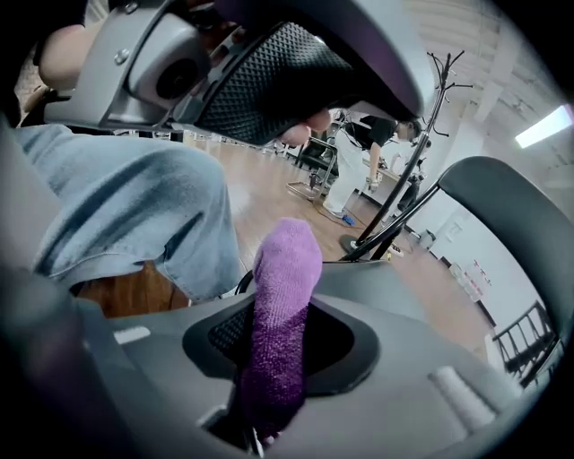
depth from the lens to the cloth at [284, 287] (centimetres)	7.7
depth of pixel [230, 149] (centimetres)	284.6
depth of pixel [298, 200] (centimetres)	147.1
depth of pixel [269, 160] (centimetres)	282.1
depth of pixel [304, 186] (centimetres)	197.4
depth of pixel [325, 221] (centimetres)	126.3
